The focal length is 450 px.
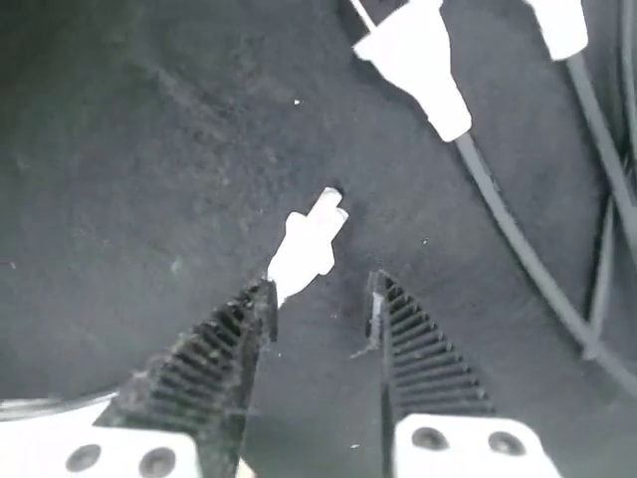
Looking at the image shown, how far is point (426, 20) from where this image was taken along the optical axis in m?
0.12

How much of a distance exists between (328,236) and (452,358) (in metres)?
0.06

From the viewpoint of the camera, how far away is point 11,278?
15.7 cm

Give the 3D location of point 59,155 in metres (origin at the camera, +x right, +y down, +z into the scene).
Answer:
(-0.083, -0.026, 0.139)

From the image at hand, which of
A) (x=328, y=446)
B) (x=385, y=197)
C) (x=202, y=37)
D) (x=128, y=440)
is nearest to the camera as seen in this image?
(x=128, y=440)

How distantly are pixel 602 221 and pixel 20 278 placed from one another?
0.20 m

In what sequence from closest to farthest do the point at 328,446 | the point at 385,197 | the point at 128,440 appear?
1. the point at 128,440
2. the point at 385,197
3. the point at 328,446

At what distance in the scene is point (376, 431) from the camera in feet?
0.62

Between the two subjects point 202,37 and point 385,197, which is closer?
point 202,37

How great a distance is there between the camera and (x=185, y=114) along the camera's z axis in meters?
0.13

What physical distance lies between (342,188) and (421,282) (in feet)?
0.15

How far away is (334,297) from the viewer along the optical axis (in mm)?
162

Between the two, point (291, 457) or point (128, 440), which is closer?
point (128, 440)

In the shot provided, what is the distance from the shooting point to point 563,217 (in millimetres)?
150

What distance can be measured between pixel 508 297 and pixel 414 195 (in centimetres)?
5.4

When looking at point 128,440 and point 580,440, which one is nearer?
point 128,440

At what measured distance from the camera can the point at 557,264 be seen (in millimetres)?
158

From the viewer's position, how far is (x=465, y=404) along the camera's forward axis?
0.09 meters

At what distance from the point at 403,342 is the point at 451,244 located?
6.0cm

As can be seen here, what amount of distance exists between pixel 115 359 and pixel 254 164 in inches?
3.78

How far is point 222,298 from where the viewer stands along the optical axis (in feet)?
0.53

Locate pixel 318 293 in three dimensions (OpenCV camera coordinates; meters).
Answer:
(-0.004, 0.019, 0.161)

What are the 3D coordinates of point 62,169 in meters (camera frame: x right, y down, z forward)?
(-0.083, -0.022, 0.141)
